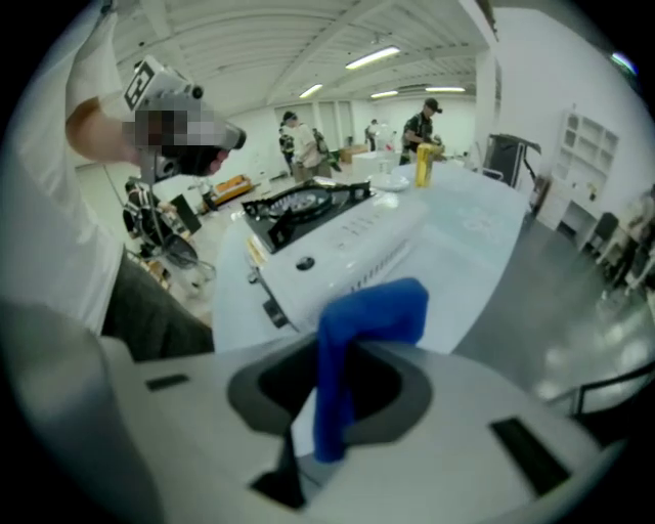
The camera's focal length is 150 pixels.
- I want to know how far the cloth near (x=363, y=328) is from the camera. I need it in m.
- Close to 0.091 m.
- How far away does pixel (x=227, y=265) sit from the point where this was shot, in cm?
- Approximately 32.8 cm.
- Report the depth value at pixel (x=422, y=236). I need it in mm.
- 296 mm from the camera.
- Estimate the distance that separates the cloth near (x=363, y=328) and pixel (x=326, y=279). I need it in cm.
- Around 6.6 cm.
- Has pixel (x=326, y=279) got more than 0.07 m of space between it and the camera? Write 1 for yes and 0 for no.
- 1
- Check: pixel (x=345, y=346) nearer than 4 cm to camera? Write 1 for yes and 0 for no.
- 0
